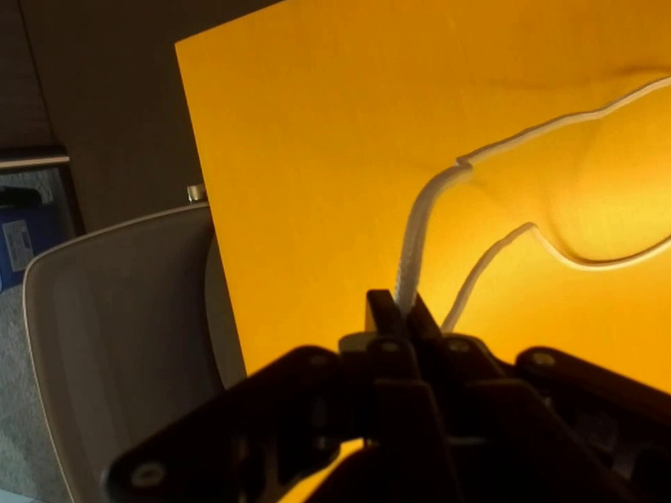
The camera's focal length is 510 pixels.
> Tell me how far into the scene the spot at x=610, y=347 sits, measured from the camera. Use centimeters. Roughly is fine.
roughly 49 cm
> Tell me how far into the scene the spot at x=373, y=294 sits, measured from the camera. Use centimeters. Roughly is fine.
roughly 17 cm
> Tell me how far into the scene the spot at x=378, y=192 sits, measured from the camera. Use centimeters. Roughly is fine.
roughly 55 cm
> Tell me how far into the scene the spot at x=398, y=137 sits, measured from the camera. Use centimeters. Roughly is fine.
roughly 52 cm
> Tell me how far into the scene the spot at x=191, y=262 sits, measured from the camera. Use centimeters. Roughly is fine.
roughly 71 cm
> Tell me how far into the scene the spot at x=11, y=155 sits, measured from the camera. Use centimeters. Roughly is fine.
roughly 198 cm
